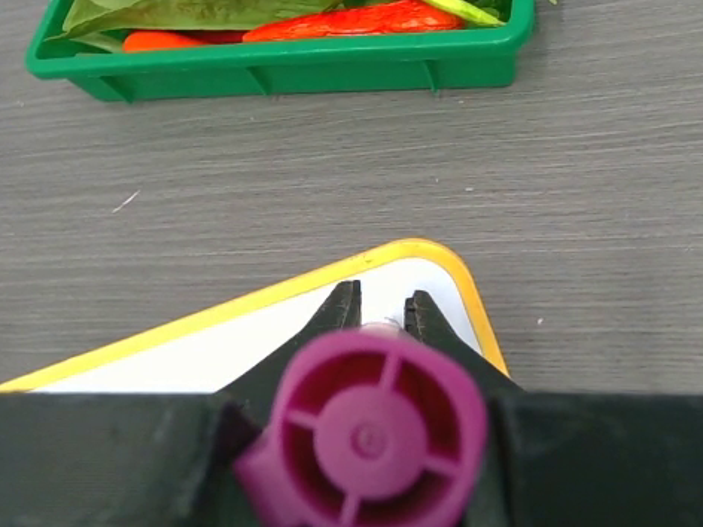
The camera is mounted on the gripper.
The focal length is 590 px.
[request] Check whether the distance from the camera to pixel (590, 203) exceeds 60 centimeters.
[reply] No
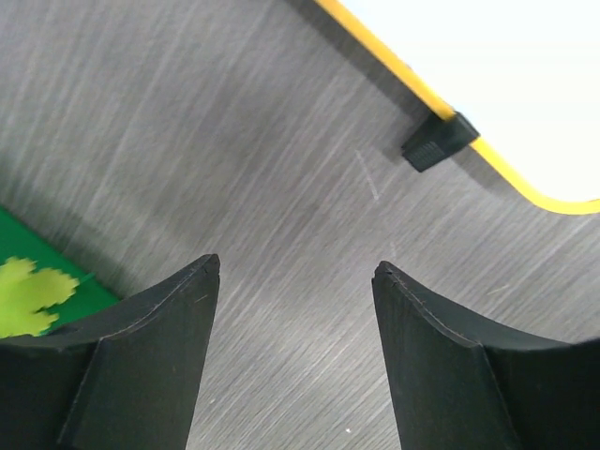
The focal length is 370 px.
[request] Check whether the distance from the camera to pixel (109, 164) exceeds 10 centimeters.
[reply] Yes
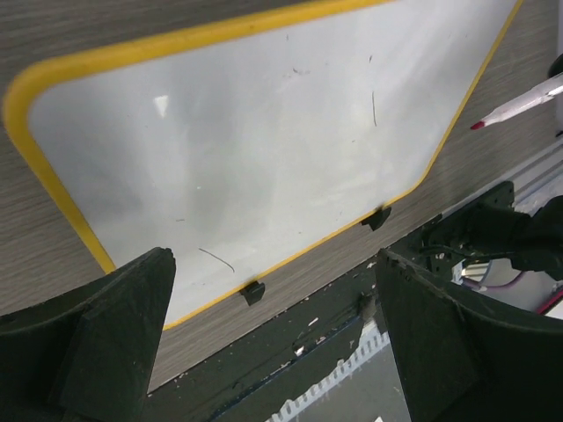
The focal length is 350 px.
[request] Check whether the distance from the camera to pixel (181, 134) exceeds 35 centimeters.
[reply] No
